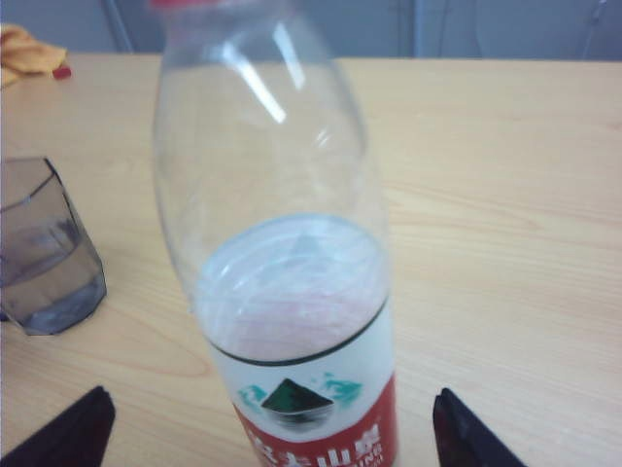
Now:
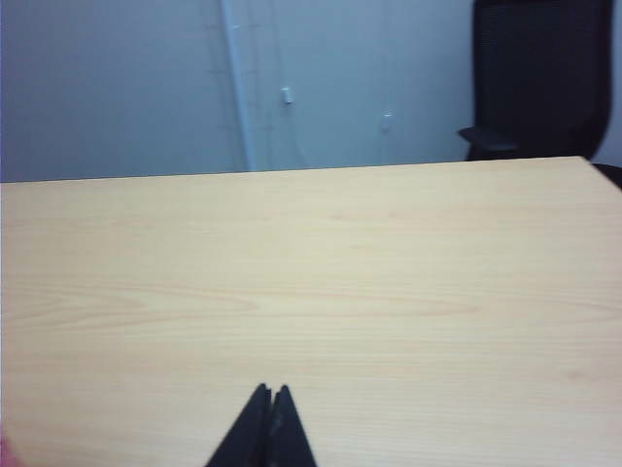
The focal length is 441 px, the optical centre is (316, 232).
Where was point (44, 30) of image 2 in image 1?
out of view
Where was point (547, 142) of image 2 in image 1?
out of view
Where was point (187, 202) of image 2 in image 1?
[407, 91]
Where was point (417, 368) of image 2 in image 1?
out of view
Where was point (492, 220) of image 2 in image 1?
out of view
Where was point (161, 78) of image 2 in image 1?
out of view
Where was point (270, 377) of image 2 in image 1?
[590, 318]
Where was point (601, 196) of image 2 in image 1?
out of view
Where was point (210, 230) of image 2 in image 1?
[446, 126]
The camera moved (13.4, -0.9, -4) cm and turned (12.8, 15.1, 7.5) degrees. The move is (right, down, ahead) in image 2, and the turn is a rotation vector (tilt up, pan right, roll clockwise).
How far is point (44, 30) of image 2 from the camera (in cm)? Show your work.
In image 1: out of view, so can't triangulate
Depth by eye: about 178.3 cm
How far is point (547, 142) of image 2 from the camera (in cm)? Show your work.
In image 1: out of view, so can't triangulate
Depth by eye: about 142.2 cm
